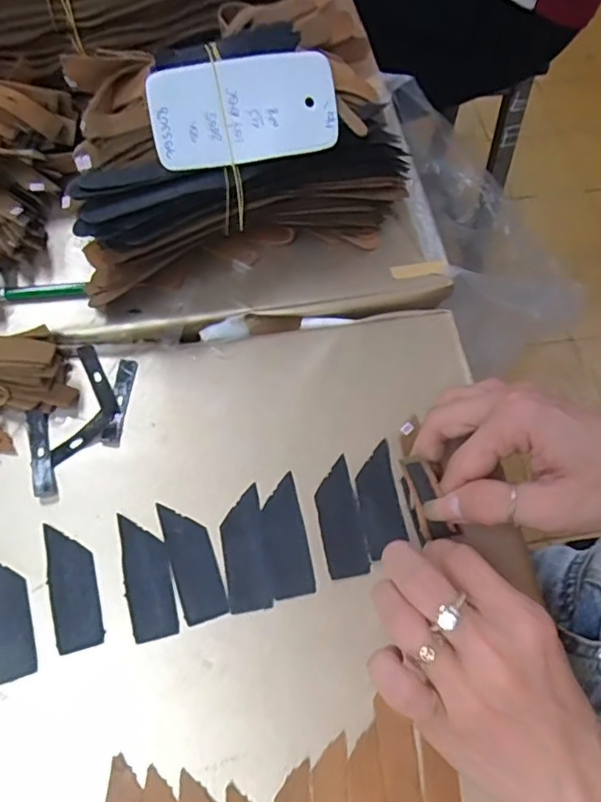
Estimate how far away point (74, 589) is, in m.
0.298
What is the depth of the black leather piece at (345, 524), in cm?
32.1
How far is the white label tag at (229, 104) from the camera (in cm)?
32.8
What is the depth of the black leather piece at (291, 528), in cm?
31.7
